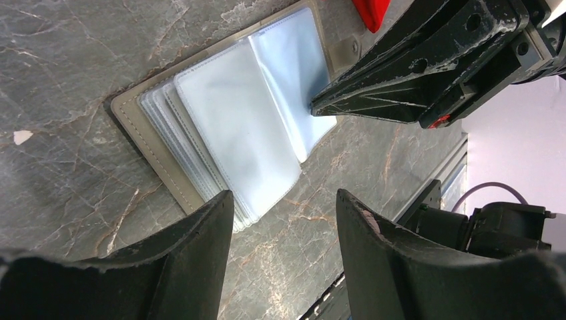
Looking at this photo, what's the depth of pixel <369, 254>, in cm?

8.9 cm.

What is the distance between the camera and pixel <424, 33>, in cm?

16.3 cm.

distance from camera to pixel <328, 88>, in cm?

20.2 cm.

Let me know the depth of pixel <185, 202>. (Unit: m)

0.162 m.

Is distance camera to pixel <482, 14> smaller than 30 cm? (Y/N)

Y.

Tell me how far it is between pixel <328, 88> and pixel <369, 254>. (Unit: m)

0.138 m.

